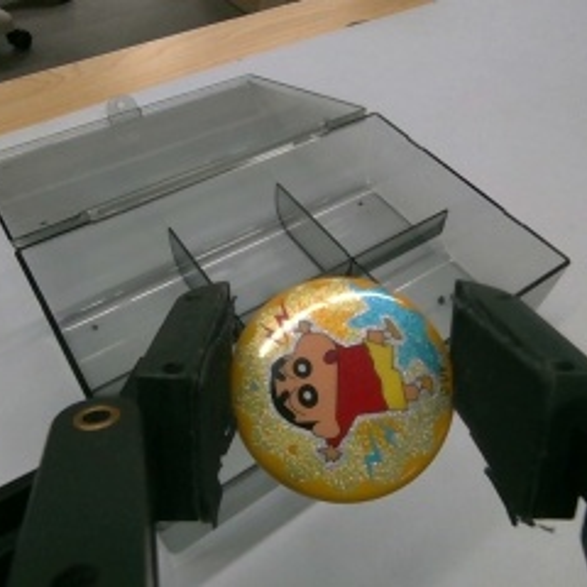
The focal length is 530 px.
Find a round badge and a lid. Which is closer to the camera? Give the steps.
Round badge: pixel (341, 370), depth ≈ 8.6 cm
Lid: pixel (89, 172), depth ≈ 29.5 cm
Comparison: 8.6 < 29.5
Closer: round badge
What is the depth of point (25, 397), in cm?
21.3
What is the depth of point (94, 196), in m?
0.283
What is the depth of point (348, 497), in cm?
8.2
